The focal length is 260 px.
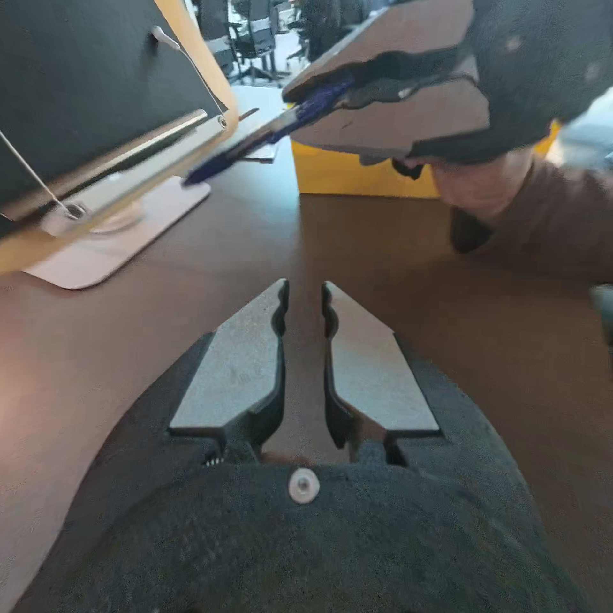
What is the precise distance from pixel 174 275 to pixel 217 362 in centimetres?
22.6

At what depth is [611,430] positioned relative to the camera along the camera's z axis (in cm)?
17.2

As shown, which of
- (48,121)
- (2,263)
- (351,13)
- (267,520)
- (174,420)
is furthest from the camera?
(351,13)

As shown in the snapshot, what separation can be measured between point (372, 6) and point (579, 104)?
3390 mm

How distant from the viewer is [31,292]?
26.1 centimetres

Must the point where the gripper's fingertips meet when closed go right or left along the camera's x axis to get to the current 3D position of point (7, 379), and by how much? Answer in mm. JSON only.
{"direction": "left", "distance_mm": 237}

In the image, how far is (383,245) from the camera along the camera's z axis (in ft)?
0.957

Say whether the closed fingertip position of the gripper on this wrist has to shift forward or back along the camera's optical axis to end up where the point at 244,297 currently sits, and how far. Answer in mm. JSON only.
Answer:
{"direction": "forward", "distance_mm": 99}

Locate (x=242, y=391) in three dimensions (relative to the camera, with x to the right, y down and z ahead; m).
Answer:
(-0.018, 0.024, 0.073)

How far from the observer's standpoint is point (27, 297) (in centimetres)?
25.8

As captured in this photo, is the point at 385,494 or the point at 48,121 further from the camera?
the point at 48,121

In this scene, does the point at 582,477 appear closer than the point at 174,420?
No

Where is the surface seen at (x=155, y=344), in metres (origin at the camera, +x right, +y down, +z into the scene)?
(-0.130, 0.033, 0.221)

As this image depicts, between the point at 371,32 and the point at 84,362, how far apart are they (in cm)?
29.3

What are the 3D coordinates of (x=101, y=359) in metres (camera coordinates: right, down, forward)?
(-0.170, 0.044, 0.213)

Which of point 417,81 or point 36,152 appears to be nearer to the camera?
point 417,81

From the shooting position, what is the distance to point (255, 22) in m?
2.768

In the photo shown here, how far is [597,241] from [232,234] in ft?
1.137

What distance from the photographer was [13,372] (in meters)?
0.208

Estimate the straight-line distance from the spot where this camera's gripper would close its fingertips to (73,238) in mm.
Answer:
188

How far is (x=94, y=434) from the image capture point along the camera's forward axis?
0.178 m

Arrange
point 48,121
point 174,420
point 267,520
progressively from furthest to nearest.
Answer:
point 48,121 > point 174,420 > point 267,520

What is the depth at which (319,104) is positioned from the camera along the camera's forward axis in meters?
0.133

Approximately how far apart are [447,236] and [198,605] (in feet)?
1.118

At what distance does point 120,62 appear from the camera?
0.228 meters

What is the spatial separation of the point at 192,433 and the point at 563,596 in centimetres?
7.4

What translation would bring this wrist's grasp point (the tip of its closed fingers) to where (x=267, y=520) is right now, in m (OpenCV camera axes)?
(-0.007, 0.052, -0.107)
